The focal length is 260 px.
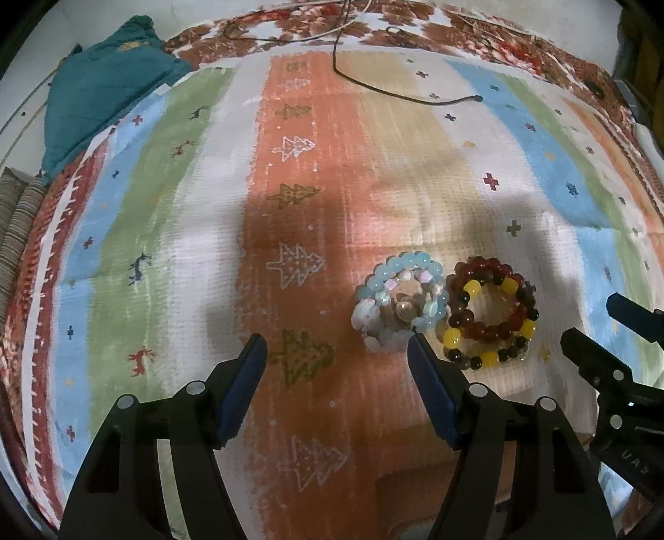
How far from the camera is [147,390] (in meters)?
0.149

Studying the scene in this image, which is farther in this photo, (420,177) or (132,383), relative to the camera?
(420,177)

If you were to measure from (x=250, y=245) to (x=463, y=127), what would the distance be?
0.885ft

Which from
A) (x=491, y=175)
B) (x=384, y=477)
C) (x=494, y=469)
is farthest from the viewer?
(x=491, y=175)

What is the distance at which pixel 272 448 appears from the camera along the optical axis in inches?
5.11

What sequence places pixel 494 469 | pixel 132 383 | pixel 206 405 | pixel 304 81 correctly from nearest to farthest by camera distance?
pixel 494 469 → pixel 206 405 → pixel 132 383 → pixel 304 81

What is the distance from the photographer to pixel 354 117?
0.831ft

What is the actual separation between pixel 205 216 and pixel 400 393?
0.669 feet

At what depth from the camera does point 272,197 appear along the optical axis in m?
0.209

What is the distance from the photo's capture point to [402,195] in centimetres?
20.7

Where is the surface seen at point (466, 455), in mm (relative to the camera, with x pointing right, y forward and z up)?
(33, 46, -46)

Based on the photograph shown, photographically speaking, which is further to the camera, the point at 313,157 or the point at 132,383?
the point at 313,157

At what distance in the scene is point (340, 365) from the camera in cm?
15.7

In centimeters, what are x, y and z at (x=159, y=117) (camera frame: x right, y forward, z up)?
(-27.4, 29.1, 24.2)

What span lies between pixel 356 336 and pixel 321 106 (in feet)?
0.839

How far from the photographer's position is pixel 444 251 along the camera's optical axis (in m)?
0.188

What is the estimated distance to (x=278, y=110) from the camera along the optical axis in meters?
0.263

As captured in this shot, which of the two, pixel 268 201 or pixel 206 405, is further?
pixel 268 201

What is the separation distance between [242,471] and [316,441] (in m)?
0.055

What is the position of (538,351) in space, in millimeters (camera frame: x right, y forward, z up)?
(164, 151, -64)

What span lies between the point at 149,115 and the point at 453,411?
50.3cm

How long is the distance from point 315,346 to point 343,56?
0.435 metres

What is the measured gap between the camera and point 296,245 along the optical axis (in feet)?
0.630
